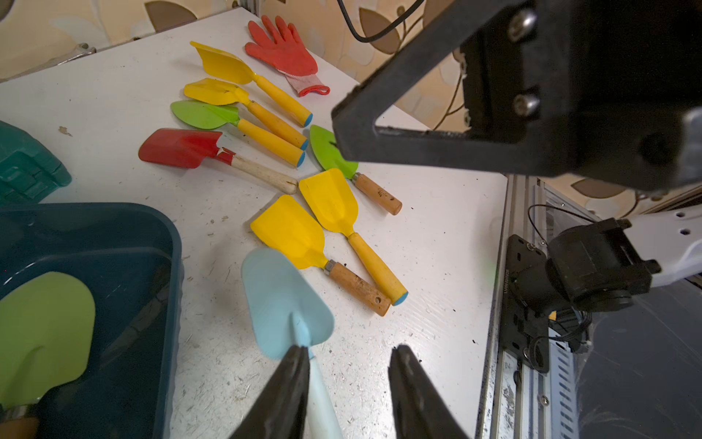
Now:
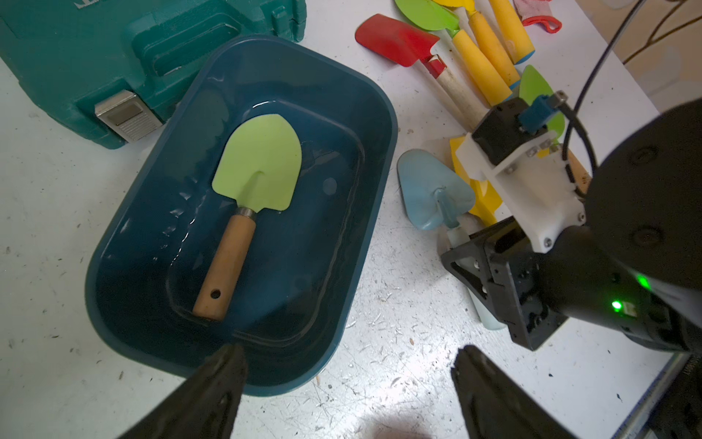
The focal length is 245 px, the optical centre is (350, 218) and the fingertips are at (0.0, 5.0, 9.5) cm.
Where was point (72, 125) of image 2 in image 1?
out of view
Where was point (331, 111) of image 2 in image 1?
[121, 240]
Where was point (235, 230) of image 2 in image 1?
out of view
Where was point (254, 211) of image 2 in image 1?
[32, 404]
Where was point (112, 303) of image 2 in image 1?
out of view
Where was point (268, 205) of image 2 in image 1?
[57, 382]
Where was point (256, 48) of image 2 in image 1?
out of view
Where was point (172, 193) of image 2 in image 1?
out of view
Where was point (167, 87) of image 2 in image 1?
out of view
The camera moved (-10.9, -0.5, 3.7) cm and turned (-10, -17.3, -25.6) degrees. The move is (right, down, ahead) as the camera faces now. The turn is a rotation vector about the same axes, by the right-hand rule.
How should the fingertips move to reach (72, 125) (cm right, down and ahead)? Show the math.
In image 1: out of view, so can't triangulate
Depth ≈ 18.6 cm
Right of the camera ≈ -21.2 cm
Down from the camera ≈ -6.6 cm
From the fingertips = (right, down, depth) - fingertips = (-21.2, -6.6, 18.6) - (0.0, 5.0, 9.5) = (-21.2, -11.6, 9.1) cm
Would the fingertips close on that exact spot? no
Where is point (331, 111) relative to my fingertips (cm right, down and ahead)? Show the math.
In image 1: (121, 240)
Lens distortion: small
Corrected for the turn = (121, 240) rotated by (10, 17.3, 25.6) degrees = (244, 128)
Shift in x = 244 - 331 = -87 px
Pixels from centre = 244 - 350 = -106 px
Depth = (focal length × move right - pixels from centre × move ahead) / shift = (245 × (-10.9) - (-106) × 3.7) / (-87) = (-2670.5 - (-392.2)) / (-87) = -2278.3 / (-87) = 26.2 cm
Right of the camera ≈ -2.0 cm
Down from the camera ≈ -10.8 cm
From the fingertips = (right, down, depth) - fingertips = (-2.0, -10.8, 26.2) - (0.0, 5.0, 9.5) = (-2.0, -15.8, 16.7) cm
Would the fingertips close on that exact spot? no
